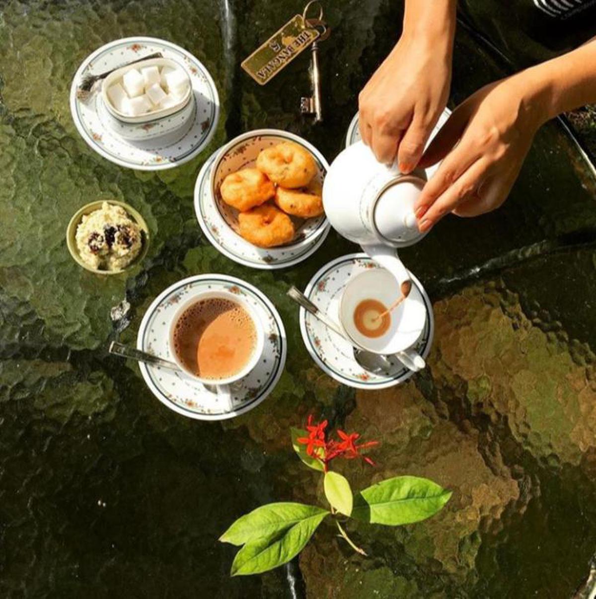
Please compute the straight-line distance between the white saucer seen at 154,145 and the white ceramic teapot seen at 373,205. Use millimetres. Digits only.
282
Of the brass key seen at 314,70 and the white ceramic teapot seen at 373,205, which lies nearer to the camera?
white ceramic teapot
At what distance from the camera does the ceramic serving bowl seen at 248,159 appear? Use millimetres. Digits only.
1026
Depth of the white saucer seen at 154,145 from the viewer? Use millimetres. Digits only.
1023
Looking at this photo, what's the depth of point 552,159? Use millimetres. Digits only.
1124
